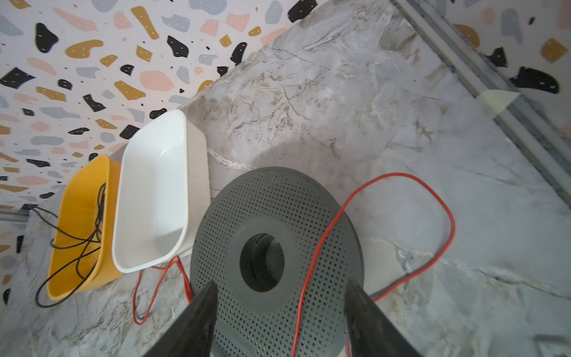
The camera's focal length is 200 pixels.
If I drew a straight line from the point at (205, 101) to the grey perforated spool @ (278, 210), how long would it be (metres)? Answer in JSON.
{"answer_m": 0.327}
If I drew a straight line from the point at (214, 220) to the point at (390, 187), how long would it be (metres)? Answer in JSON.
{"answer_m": 0.219}
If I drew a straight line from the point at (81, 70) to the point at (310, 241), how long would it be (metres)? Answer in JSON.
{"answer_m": 0.511}
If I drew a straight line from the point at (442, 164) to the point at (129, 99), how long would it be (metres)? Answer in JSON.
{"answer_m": 0.591}
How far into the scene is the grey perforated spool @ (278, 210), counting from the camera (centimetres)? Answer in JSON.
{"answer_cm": 22.0}
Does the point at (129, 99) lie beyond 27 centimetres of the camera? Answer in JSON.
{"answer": true}
